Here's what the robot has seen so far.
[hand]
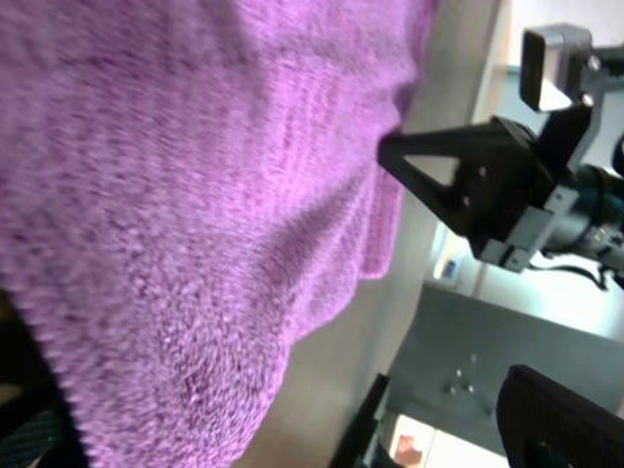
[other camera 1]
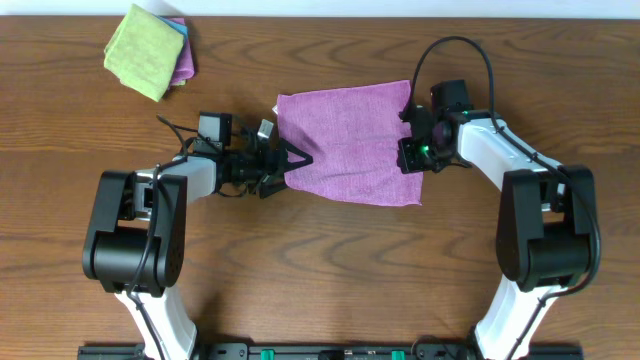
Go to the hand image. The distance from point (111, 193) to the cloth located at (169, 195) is 19 mm.
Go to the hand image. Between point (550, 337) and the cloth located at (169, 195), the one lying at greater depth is point (550, 337).
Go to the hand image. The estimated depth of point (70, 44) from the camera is 81 mm.
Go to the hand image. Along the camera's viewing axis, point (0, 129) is 73 mm out.
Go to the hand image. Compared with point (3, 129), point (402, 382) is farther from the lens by 3410 mm.
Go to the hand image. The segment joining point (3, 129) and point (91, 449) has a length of 68 mm.
